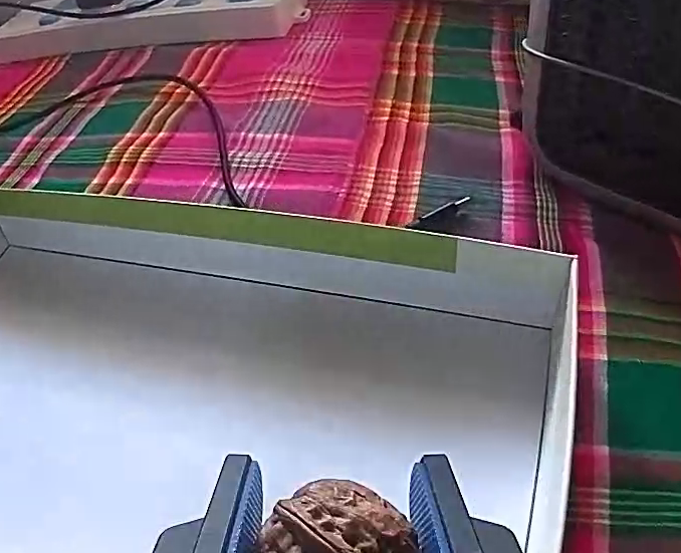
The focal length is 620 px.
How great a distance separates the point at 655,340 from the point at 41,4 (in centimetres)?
52.8

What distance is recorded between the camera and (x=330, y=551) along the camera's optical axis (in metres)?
0.094

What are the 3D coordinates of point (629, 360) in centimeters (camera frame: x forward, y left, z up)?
(19.6, -10.0, -2.8)

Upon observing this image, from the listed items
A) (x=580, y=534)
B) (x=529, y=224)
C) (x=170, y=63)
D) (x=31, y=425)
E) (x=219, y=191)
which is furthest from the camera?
(x=170, y=63)

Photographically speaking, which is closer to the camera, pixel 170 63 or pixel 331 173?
pixel 331 173

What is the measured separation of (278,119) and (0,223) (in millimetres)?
148

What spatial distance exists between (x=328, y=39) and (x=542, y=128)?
0.198 meters

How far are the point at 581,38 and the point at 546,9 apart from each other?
0.017 metres

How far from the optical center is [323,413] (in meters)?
0.189

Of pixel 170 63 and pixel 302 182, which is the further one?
pixel 170 63

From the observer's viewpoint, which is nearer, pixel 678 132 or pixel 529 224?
pixel 678 132

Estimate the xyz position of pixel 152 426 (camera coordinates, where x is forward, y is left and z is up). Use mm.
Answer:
(190, 61, -48)

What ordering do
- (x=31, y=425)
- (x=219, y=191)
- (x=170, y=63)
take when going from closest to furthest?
1. (x=31, y=425)
2. (x=219, y=191)
3. (x=170, y=63)

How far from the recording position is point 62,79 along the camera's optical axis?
0.396m

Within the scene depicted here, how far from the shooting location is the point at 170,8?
39.6 centimetres

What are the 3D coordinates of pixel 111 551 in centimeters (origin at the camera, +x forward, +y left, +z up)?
(16.0, 6.7, -8.0)

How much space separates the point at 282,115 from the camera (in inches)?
12.48

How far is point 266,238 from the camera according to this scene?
0.212 metres

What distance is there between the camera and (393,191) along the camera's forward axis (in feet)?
0.877

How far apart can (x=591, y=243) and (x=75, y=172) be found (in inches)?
9.87

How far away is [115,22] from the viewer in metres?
0.403

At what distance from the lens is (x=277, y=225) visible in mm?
207

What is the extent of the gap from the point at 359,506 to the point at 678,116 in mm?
184
